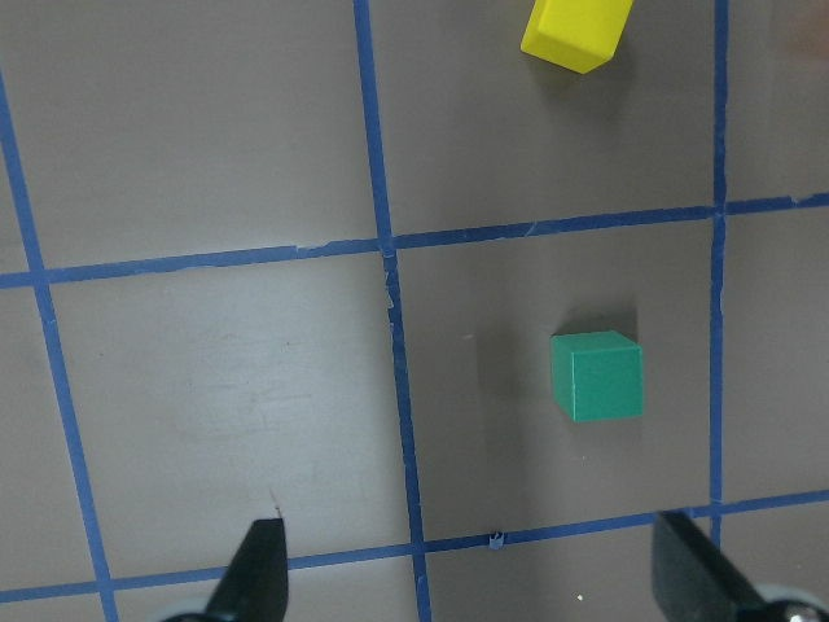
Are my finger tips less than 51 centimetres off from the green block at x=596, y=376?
yes
